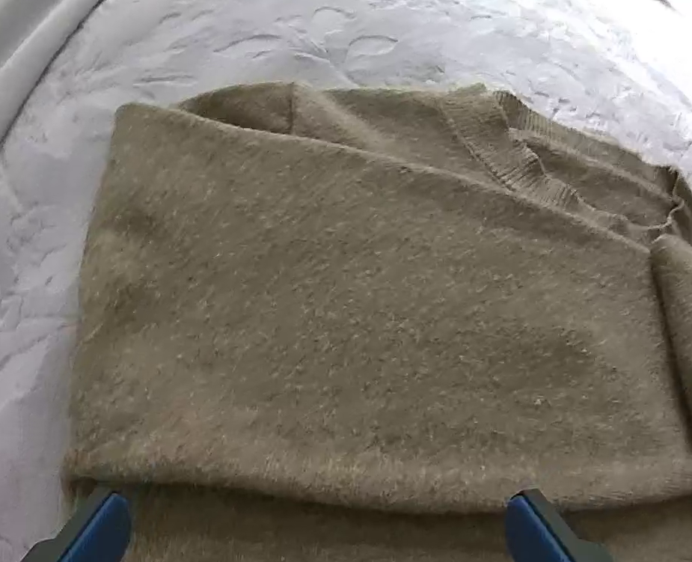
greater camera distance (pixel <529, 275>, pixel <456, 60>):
pixel <456, 60>
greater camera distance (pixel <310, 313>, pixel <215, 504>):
pixel <310, 313>
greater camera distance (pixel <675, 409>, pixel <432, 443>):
pixel <675, 409>
